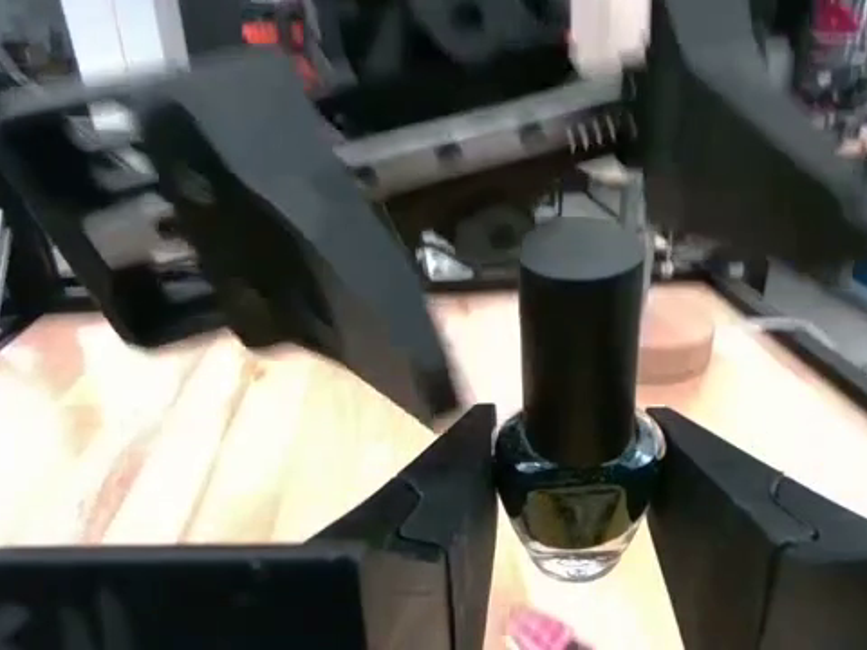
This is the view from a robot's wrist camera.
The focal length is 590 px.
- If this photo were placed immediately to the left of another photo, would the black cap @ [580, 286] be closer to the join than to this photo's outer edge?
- Yes.
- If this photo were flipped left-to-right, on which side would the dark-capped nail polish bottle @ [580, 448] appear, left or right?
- Left.
